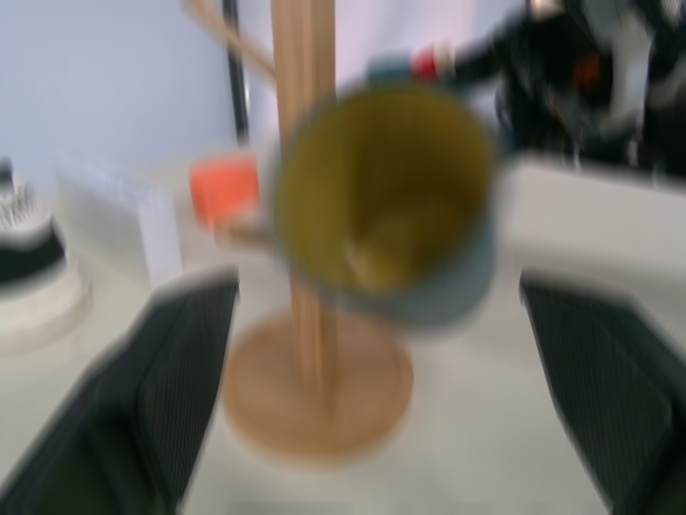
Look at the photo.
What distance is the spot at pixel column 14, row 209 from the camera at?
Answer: Maybe 28.8 centimetres.
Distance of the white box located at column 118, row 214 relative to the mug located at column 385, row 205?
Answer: The distance is about 28.8 centimetres.
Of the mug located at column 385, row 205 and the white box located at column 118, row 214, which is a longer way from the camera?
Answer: The white box, it's more distant.
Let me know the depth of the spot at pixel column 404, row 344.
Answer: Looks like 31.4 centimetres.
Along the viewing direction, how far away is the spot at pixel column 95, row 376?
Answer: Looks like 6.2 centimetres.
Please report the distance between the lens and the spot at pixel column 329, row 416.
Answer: The depth is 25.2 centimetres.
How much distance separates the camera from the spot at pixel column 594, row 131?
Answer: Roughly 19.1 centimetres.
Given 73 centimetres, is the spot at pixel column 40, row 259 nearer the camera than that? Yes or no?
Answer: yes
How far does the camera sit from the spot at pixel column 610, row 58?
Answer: I'd say 19.0 centimetres.
